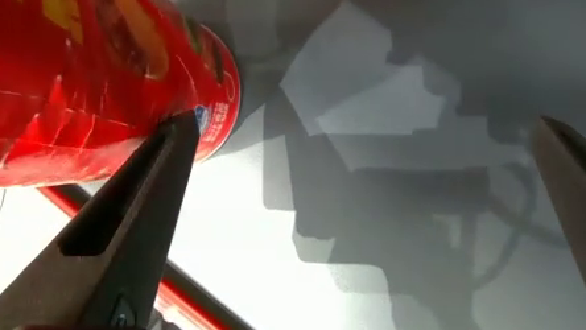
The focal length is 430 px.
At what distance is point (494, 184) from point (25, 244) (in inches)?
8.76

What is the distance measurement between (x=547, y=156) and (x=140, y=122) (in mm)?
107

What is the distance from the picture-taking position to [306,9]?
20.5cm

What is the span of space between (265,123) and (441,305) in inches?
4.57

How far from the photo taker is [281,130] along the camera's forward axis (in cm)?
20.5

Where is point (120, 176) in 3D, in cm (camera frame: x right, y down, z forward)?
(-3.8, 0.2, 10.0)

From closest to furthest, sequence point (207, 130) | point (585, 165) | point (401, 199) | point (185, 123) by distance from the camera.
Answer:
point (585, 165)
point (185, 123)
point (207, 130)
point (401, 199)

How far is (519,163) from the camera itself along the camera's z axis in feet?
0.628

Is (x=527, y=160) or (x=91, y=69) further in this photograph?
(x=527, y=160)

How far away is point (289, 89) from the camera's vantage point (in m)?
0.205

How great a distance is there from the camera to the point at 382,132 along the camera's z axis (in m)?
0.199

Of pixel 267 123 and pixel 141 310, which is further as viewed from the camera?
pixel 267 123

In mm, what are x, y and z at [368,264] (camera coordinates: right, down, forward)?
(35, 45, 198)

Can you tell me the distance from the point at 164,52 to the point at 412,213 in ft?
0.420

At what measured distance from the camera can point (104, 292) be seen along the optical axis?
0.076 m

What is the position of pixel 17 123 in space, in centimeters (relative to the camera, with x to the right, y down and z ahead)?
(-4.7, -0.7, 7.9)

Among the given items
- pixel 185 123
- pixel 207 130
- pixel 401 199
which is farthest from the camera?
pixel 401 199

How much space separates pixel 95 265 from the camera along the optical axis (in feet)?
0.254

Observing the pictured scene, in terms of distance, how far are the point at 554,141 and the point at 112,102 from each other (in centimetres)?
10.8

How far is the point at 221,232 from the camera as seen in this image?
207 millimetres

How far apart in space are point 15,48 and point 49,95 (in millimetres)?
12

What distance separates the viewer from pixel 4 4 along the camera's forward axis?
0.231 feet

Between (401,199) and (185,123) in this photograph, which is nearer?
(185,123)
